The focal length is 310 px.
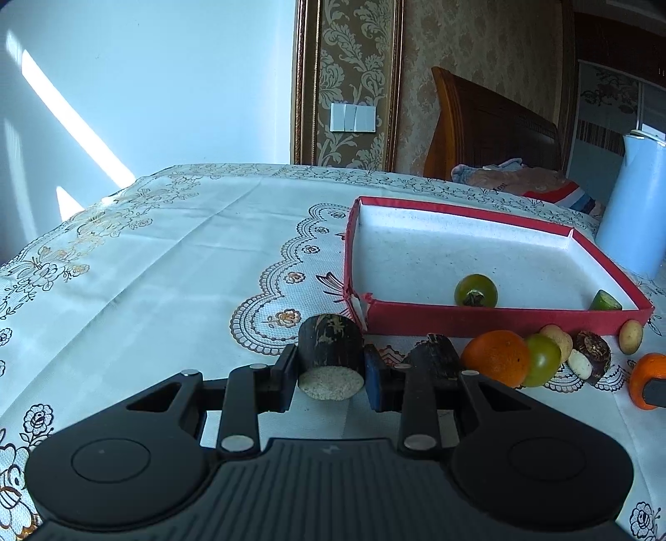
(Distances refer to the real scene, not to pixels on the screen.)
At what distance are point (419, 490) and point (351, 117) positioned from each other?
0.976m

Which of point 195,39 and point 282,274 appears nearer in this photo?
point 282,274

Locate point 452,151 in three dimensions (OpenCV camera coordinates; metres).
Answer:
(0.480, -0.490, 1.079)

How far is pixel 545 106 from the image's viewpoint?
1.706 metres

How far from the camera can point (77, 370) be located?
0.148 metres

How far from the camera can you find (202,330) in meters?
0.198

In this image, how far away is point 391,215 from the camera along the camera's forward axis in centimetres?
34.8

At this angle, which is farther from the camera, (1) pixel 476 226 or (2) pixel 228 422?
(1) pixel 476 226

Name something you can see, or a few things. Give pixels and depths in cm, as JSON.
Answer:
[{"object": "white embroidered tablecloth", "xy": [175, 258], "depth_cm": 27.6}]

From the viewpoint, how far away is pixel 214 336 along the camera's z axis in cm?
19.4

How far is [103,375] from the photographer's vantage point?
0.150 metres

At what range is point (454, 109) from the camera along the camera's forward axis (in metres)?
1.026

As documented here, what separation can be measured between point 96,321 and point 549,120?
2881 millimetres

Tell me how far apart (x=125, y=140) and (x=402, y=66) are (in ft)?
2.982

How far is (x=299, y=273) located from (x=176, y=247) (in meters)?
0.139

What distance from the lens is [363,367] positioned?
0.431ft

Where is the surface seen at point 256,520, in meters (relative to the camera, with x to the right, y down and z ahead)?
(-0.012, 0.041, 0.040)

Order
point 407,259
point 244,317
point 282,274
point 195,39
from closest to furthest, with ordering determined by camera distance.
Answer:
point 244,317
point 282,274
point 407,259
point 195,39
